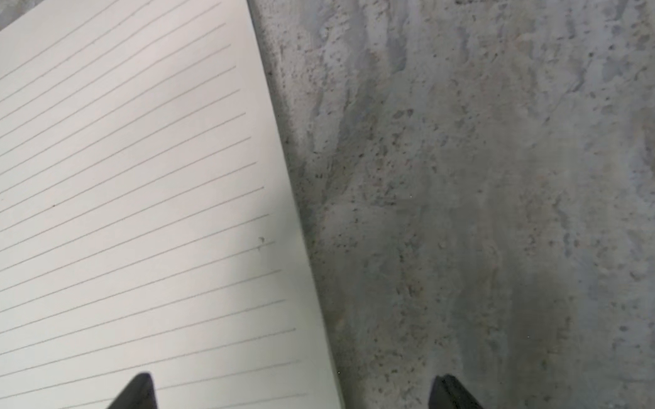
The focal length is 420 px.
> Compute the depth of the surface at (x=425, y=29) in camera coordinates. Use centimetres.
12.3 cm
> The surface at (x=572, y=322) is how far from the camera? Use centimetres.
11.0 cm
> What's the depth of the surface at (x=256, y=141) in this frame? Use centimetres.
14.0 cm
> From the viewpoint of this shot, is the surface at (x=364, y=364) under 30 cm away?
yes
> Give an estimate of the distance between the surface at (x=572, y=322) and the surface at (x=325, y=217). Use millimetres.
66 mm
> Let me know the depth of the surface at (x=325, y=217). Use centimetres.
13.1 cm
